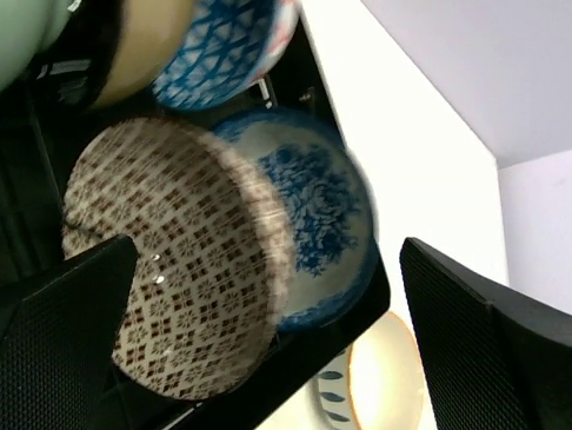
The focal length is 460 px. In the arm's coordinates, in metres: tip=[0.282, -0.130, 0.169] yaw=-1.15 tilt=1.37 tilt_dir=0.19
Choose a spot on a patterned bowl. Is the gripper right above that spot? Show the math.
Patterned bowl: pixel (204, 217)
Going straight down, the gripper lands at: (220, 255)
Error right in the image ≈ -0.005 m
Error up in the image ≈ 0.014 m
Image right, in the arm's axes = (cos(yaw), sin(yaw)) = (cos(-1.15), sin(-1.15)) = (0.408, -0.913)
Image up, in the arm's axes = (-sin(yaw), cos(yaw)) = (0.913, 0.408)
Move = error right * image right + error up * image up = -0.005 * (0.408, -0.913) + 0.014 * (0.913, 0.408) = (0.011, 0.010) m
New position = tip + move = (0.282, -0.130) + (0.011, 0.010) = (0.293, -0.120) m
Length of the move = sqrt(0.011^2 + 0.010^2) = 0.015 m
Lined up (within 0.02 m)? 0.015 < 0.02, so yes
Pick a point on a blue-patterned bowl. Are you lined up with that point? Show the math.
Blue-patterned bowl: pixel (305, 160)
Going straight down, the gripper lands at: (220, 255)
Error right in the image ≈ 0.073 m
Error up in the image ≈ 0.070 m
Image right, in the arm's axes = (cos(yaw), sin(yaw)) = (cos(-1.15), sin(-1.15)) = (0.408, -0.913)
Image up, in the arm's axes = (-sin(yaw), cos(yaw)) = (0.913, 0.408)
Move = error right * image right + error up * image up = 0.073 * (0.408, -0.913) + 0.070 * (0.913, 0.408) = (0.094, -0.038) m
New position = tip + move = (0.282, -0.130) + (0.094, -0.038) = (0.376, -0.168) m
Length of the move = sqrt(0.094^2 + (-0.038)^2) = 0.101 m
Lined up (within 0.02 m)? 0.101 >= 0.02, so no
